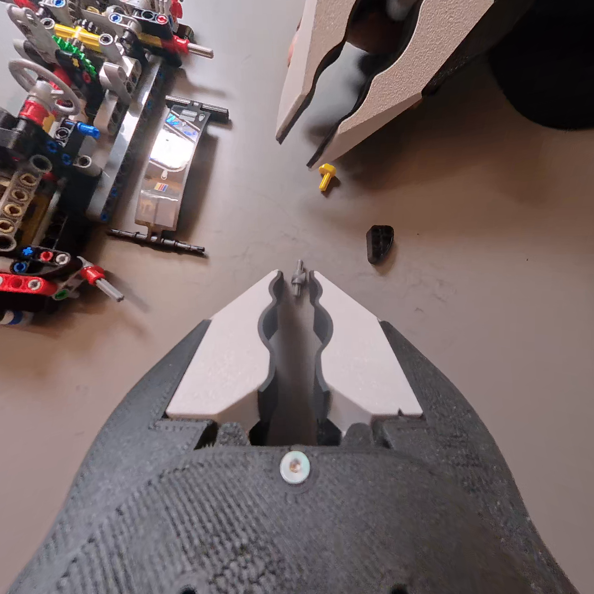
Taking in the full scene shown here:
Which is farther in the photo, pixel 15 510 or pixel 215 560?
pixel 15 510

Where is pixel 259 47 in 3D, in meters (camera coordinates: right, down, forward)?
(-0.028, -0.183, 0.183)

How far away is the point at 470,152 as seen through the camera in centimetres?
18.5

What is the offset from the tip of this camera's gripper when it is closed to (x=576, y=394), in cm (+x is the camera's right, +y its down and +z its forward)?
(17.9, 7.7, 0.7)

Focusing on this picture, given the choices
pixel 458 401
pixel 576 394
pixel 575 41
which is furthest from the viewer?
pixel 575 41

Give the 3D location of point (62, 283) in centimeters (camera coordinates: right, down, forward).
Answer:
(-11.6, -0.6, 12.3)

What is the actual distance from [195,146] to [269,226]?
6.4 centimetres

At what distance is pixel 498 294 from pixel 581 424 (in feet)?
0.30

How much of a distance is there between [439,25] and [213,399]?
0.18 m

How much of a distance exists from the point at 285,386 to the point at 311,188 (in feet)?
0.42

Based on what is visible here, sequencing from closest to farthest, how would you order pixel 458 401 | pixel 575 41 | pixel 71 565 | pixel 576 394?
pixel 71 565, pixel 458 401, pixel 576 394, pixel 575 41

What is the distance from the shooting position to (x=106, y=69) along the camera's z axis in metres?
0.14

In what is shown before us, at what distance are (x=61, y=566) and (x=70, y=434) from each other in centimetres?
12.1

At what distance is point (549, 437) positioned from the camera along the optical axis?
0.502 ft

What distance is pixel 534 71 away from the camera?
0.606 feet

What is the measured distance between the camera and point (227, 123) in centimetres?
17.0

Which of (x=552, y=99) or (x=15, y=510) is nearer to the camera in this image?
(x=15, y=510)

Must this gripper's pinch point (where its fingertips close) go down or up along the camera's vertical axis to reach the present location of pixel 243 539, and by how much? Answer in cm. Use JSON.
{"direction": "down", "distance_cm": 5.4}

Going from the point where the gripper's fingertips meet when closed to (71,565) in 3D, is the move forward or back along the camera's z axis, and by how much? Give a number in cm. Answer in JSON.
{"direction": "back", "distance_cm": 11.4}

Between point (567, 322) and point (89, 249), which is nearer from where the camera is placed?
point (89, 249)

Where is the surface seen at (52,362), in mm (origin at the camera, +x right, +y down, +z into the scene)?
(-131, 35, 134)

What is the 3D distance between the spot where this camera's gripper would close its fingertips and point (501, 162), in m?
0.18

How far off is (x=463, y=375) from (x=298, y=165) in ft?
0.57

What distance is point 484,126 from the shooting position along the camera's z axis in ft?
0.63

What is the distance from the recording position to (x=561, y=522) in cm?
14.4

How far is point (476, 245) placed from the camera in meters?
0.17

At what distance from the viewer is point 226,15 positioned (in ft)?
0.61
